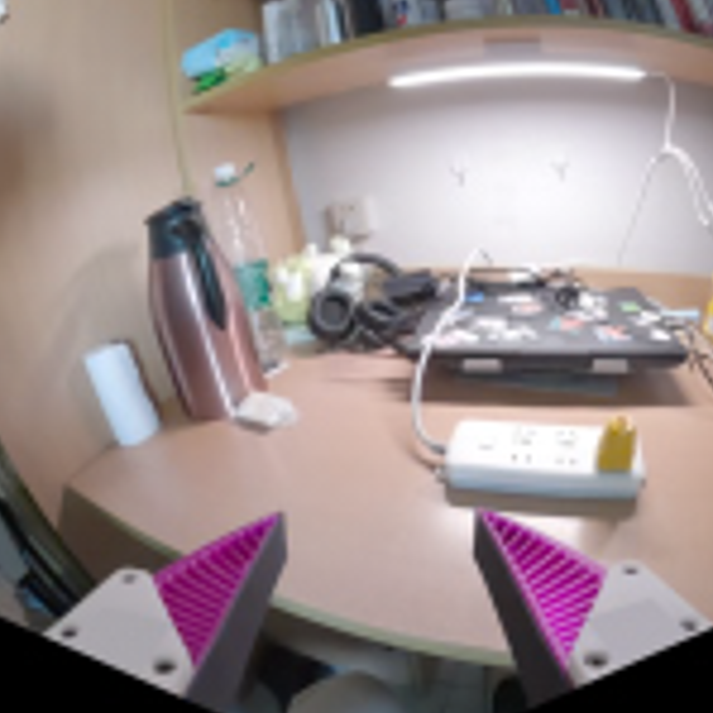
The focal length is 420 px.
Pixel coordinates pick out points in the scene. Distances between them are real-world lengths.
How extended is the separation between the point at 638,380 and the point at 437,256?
55.8 centimetres

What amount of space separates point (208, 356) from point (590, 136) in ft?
2.651

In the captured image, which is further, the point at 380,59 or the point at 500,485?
the point at 380,59

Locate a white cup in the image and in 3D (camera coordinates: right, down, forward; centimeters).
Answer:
(117, 394), at (-30.8, 4.9, 47.4)

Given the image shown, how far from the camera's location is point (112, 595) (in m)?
0.080

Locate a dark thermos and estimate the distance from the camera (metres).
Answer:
(193,303), 0.474 metres

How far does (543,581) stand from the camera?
0.096 meters

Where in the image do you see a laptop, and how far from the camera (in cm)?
(552, 332), 47.5 cm

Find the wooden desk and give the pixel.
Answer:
(313, 495)

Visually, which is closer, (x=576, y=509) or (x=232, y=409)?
(x=576, y=509)

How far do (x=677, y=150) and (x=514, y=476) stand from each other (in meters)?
0.488

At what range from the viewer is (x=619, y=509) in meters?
0.284

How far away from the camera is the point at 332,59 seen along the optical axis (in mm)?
461

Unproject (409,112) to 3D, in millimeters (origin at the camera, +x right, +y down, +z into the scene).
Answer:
(109, -522, 782)

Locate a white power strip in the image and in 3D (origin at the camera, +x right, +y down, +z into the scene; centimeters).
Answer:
[543,447], at (16.4, 8.0, 33.7)

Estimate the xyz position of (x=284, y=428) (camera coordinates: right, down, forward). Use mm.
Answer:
(-86, 85, 491)

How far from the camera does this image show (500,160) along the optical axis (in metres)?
0.762

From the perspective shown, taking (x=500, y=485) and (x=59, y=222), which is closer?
(x=500, y=485)

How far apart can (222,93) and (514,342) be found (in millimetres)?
560

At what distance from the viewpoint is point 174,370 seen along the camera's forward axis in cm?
50.8

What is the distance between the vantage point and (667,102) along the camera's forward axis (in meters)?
0.542

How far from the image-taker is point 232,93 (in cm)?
54.1
